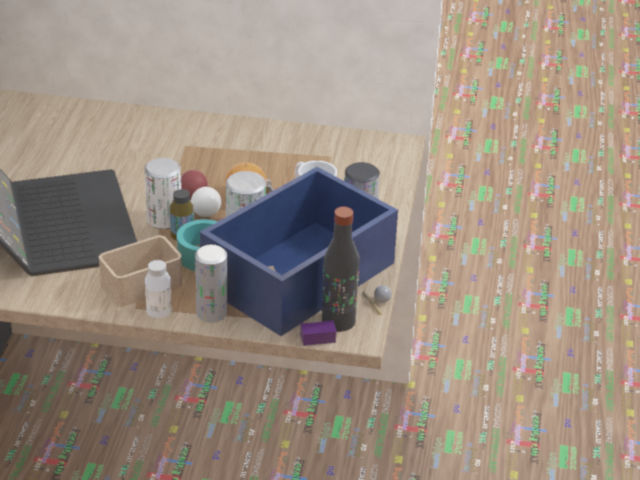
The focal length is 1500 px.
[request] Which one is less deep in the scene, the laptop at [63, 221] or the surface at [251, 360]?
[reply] The laptop at [63, 221].
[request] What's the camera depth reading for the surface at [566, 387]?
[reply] Around 3.53 meters.
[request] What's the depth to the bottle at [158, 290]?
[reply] Around 2.58 meters.
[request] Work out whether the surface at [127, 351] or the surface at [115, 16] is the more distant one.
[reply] The surface at [127, 351].
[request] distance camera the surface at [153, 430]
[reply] Around 3.37 meters.
